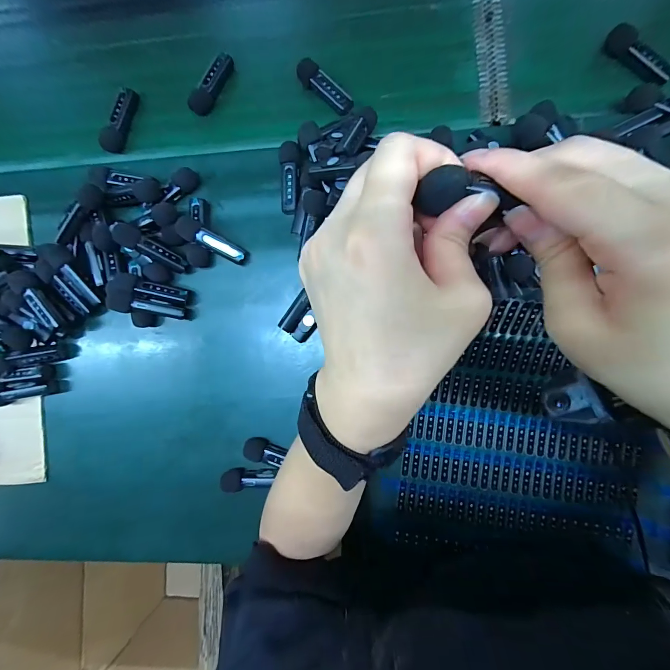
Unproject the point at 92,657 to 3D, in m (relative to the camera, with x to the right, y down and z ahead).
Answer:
(-0.430, 0.570, 0.604)

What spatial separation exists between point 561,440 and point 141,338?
410mm

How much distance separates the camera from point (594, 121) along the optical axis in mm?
301

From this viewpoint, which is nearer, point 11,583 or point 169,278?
point 169,278

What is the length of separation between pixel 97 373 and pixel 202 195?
21.3 cm

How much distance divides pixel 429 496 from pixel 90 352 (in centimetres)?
36.8

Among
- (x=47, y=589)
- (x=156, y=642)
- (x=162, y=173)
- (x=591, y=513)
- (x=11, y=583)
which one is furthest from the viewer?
(x=156, y=642)

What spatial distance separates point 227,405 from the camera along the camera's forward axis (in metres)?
0.342

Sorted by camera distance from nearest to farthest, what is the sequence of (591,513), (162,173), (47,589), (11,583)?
(591,513)
(162,173)
(11,583)
(47,589)

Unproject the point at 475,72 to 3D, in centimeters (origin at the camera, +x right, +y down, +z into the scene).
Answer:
(13.5, -25.2, 32.8)

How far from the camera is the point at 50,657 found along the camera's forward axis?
535 mm

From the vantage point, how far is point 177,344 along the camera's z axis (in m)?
0.343

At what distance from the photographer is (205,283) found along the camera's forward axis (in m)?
0.347

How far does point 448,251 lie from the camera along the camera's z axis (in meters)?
0.131

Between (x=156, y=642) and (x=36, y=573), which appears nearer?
(x=36, y=573)

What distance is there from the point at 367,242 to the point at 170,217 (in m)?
0.287

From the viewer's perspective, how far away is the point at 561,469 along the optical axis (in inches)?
12.00

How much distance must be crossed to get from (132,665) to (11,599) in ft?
1.037

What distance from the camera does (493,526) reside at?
311mm

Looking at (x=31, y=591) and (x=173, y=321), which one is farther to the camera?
(x=31, y=591)

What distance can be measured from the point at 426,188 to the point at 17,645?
0.787 metres

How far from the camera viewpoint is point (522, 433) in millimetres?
309

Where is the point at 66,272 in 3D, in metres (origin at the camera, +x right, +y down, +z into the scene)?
(-0.254, -0.059, 0.323)
